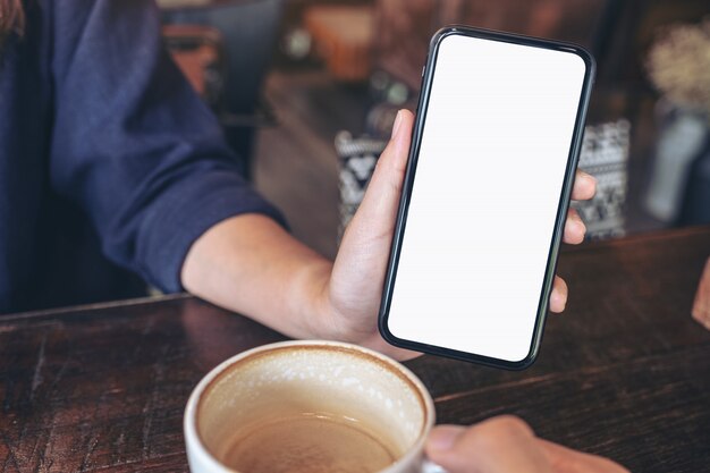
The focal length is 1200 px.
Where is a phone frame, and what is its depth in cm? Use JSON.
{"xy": [561, 199], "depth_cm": 54.8}
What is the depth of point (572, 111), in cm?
54.1
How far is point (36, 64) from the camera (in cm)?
73.8
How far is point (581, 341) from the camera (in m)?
0.675
